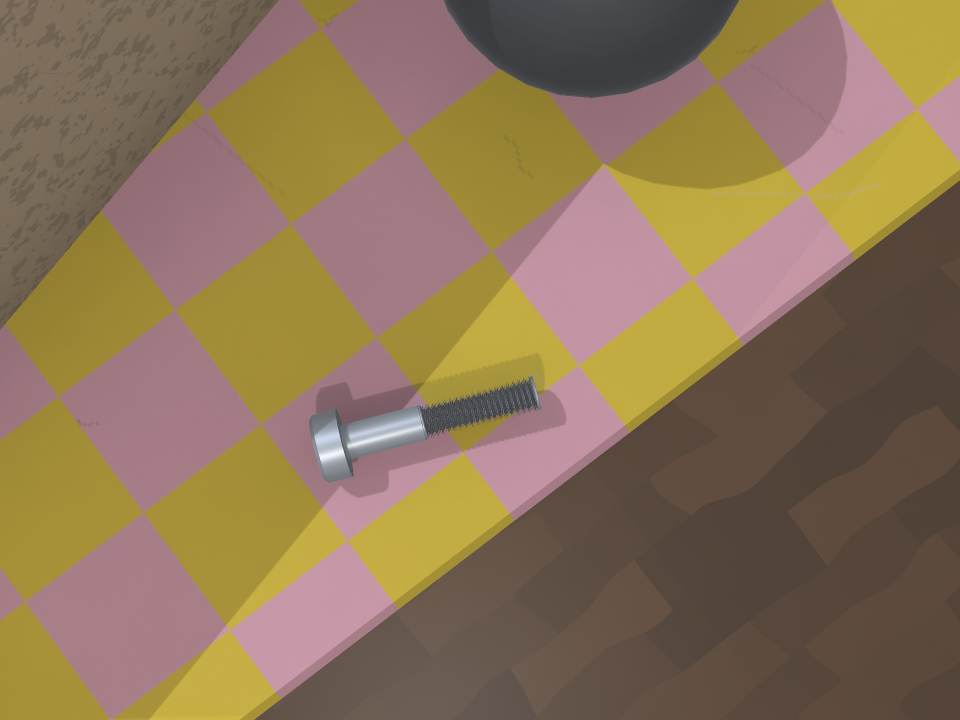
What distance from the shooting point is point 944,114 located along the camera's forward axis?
0.32 meters

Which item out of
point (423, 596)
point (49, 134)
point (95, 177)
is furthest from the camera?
point (423, 596)

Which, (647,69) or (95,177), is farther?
(95,177)

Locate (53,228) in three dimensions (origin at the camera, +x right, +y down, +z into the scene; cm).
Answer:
(-9.1, -2.8, 30.5)

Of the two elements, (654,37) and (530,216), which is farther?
(530,216)

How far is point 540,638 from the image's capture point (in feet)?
3.09

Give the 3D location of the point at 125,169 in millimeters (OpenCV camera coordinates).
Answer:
(-79, -42, 318)

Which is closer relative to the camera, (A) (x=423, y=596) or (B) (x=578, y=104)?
(B) (x=578, y=104)

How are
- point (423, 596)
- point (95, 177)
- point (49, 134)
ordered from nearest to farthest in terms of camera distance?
point (49, 134) → point (95, 177) → point (423, 596)

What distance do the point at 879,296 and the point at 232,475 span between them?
28.56 inches

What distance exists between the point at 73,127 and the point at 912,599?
78.7cm

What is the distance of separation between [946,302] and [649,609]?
287 mm

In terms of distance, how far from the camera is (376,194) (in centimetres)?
32.3

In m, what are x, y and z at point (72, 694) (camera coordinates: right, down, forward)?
(-0.089, 0.073, 0.313)

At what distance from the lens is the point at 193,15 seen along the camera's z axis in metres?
0.29

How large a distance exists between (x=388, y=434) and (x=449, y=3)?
0.09 meters

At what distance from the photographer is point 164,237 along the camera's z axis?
0.32 meters

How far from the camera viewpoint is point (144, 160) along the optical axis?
0.32m

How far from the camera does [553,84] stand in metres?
0.29

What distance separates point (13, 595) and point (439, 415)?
0.336 feet

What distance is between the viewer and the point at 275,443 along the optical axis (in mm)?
318

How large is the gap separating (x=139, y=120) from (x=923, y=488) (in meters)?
0.76

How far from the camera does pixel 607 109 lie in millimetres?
324
